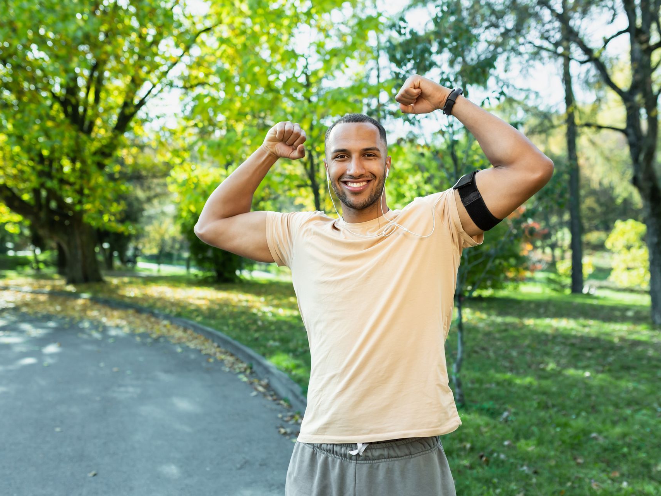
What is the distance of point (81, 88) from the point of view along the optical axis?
1827cm

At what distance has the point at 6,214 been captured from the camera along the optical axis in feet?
72.7

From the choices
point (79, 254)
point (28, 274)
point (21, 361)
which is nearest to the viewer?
point (21, 361)

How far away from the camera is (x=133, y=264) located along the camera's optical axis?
1659 inches

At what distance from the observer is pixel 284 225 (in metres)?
2.33

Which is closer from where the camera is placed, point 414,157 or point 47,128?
point 414,157

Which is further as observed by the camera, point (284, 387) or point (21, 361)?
point (21, 361)

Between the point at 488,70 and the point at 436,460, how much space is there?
521cm

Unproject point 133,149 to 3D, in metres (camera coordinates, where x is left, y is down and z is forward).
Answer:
(8.09, -4.04, 22.65)

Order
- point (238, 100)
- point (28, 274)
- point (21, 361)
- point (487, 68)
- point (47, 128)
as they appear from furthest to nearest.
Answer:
point (28, 274) > point (47, 128) > point (238, 100) > point (21, 361) > point (487, 68)

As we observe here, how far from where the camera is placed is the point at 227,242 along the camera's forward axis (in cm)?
240

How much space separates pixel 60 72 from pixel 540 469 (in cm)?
1257

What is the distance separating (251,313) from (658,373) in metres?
8.25

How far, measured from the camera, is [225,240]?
2405 millimetres

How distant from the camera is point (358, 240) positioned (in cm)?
205

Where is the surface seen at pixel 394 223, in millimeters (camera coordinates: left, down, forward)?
(-239, -90, 2054)

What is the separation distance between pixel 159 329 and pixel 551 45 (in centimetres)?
991

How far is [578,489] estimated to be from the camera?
13.6 feet

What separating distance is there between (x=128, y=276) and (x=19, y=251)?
92.2ft

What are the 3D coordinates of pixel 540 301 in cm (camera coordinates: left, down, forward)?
(-647, 165, 1694)

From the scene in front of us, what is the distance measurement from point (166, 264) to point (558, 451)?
50311 millimetres

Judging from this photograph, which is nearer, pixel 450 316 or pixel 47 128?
pixel 450 316

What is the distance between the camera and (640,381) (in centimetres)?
728
